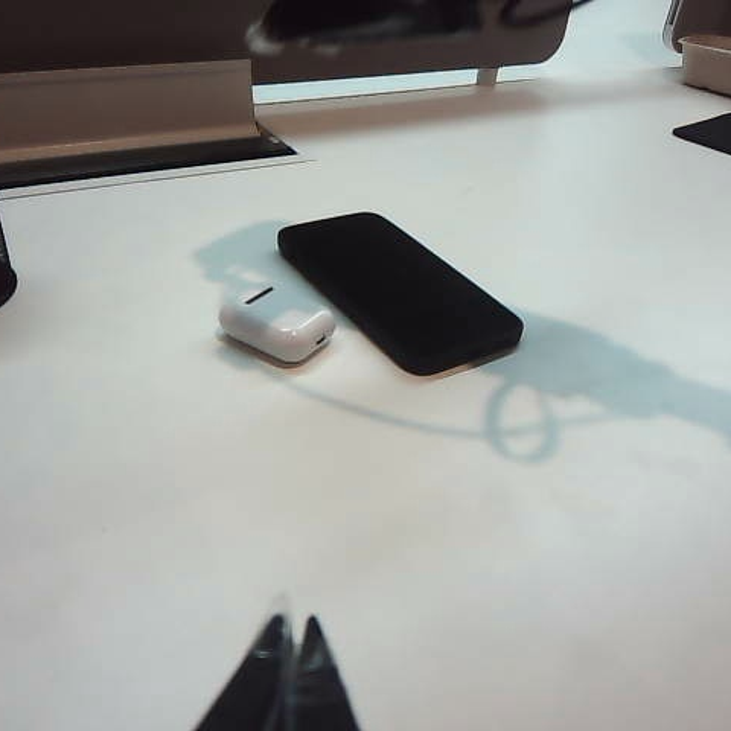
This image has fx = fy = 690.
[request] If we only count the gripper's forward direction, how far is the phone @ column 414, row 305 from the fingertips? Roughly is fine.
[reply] 29 centimetres
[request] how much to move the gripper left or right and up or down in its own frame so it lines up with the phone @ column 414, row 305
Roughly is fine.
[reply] right 4 centimetres / down 8 centimetres
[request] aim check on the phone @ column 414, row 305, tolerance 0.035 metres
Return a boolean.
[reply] false
